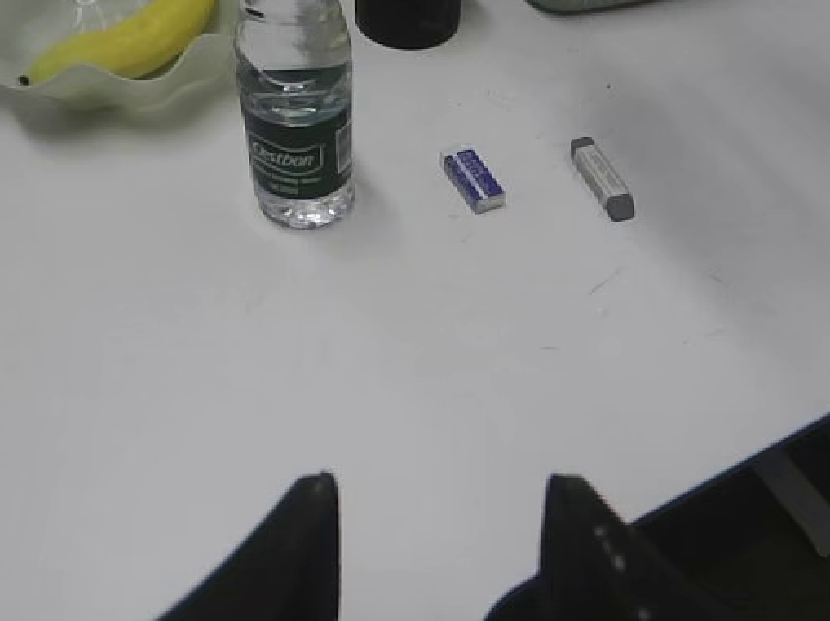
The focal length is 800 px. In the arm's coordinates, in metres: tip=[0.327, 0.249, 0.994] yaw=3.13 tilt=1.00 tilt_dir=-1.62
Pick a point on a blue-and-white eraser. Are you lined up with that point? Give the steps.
Blue-and-white eraser: at (463, 167)
Where the gripper would land, going straight down: below the picture
Gap right in the picture: about 0.033 m
Gap up in the picture: about 0.317 m
Picture right, in the arm's axes = (cos(yaw), sin(yaw)) = (cos(3.13), sin(3.13)) = (-1.000, 0.012)
Picture up, in the arm's axes = (-sin(yaw), cos(yaw)) = (-0.012, -1.000)
Move = gap right * picture right + gap up * picture up = 0.033 * (-1.000, 0.012) + 0.317 * (-0.012, -1.000) = (-0.037, -0.317) m
Target = tip + move = (0.327, 0.249) + (-0.037, -0.317) = (0.290, -0.068) m
Distance to move = sqrt((-0.037)^2 + (-0.317)^2) = 0.319 m
Lined up (within 0.02 m)? 0.319 >= 0.02, so no
